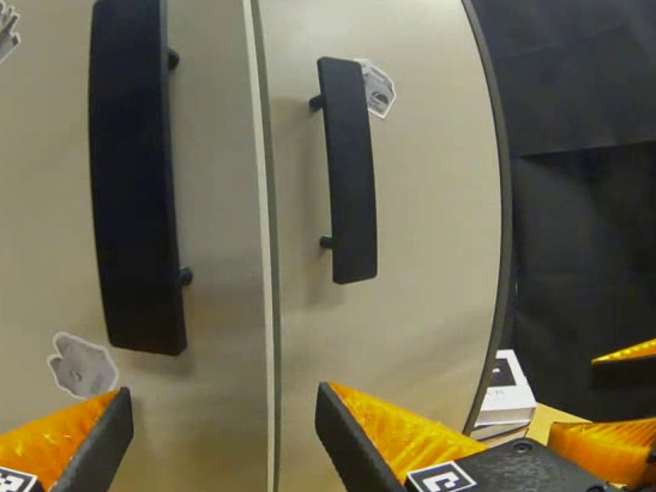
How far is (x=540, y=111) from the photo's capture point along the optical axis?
3.120 feet

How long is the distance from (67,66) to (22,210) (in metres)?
0.076

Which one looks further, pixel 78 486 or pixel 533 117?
pixel 533 117

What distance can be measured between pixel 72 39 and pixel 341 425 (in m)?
0.204

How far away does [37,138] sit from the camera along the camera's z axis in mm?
120

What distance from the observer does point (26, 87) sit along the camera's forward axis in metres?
0.115

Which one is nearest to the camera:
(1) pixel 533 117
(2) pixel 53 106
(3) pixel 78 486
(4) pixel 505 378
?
(3) pixel 78 486

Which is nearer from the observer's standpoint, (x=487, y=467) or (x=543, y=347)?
(x=487, y=467)

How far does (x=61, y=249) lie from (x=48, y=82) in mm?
84

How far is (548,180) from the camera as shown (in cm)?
96.8

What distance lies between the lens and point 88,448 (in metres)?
0.085

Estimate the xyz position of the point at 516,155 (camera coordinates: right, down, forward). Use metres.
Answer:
(0.591, -0.290, 1.043)

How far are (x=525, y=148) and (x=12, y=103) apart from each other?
3.913 feet

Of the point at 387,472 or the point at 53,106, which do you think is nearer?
the point at 387,472

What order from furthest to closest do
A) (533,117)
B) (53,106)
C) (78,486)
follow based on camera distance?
(533,117) → (53,106) → (78,486)

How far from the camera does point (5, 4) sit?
4.06 inches

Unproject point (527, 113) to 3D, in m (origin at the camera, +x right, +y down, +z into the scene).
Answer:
(0.629, -0.422, 0.986)

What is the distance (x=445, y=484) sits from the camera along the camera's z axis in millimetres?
75

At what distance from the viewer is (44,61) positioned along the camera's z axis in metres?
0.113

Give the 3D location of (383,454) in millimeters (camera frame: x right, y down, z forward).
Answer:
(21, 70, 100)

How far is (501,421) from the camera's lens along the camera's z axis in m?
0.509

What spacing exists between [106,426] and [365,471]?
8.7 centimetres

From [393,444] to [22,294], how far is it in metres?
0.172
